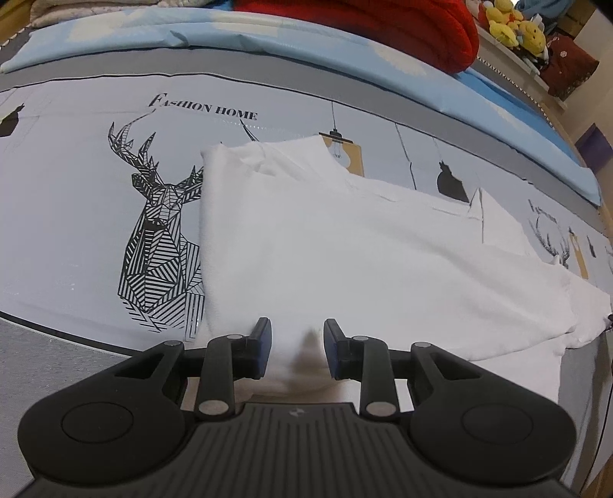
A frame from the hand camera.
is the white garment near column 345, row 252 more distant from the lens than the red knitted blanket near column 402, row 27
no
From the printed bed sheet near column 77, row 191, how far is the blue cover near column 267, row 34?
37.1 centimeters
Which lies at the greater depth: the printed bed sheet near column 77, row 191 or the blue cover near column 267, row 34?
the blue cover
